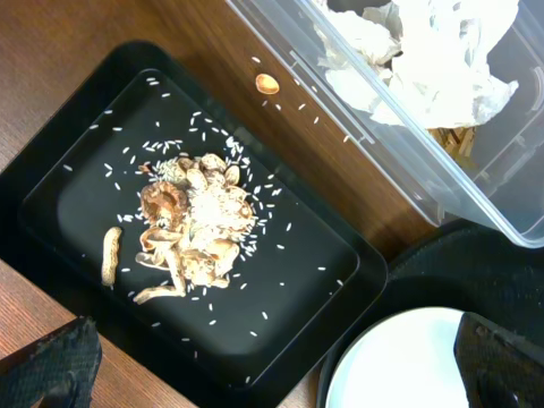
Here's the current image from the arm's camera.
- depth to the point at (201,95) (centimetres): 29.1
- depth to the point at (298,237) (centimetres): 32.4
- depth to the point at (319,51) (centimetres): 28.6
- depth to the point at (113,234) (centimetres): 30.5
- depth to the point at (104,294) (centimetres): 31.0
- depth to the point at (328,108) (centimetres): 31.6
